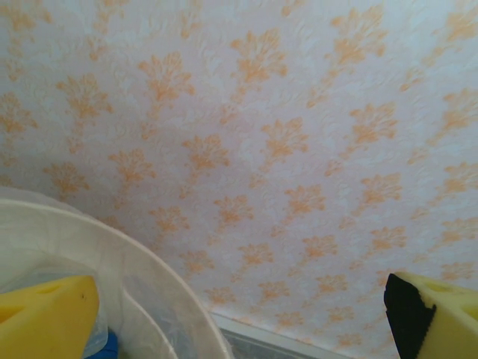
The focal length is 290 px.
Along the gripper's pointing direction, how far is the fingertip plane from the blue cap at (109, 346)? Answer: 0.080 m
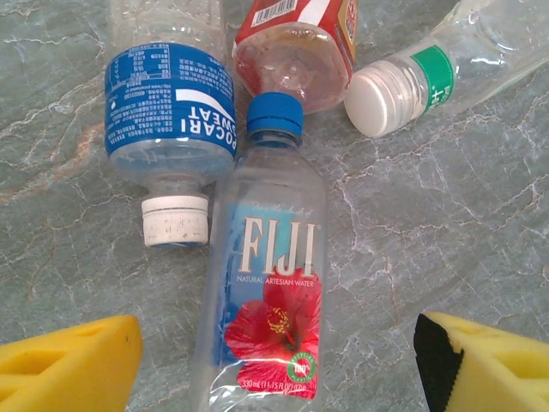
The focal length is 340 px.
Along the gripper's pointing direction, how far is the fingertip plane from the Pocari Sweat bottle at (171, 111)? Answer: 0.077 m
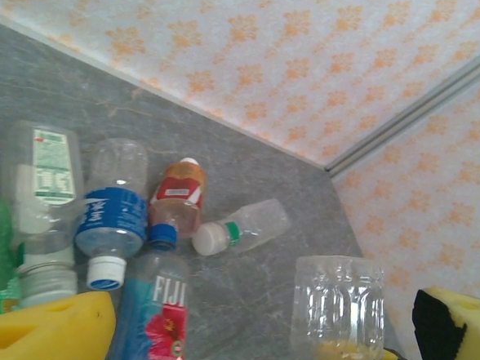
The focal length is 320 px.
Along the gripper's pointing direction, how far is the fingertip plane from the held bottle at (339, 301)? Answer: 0.090 m
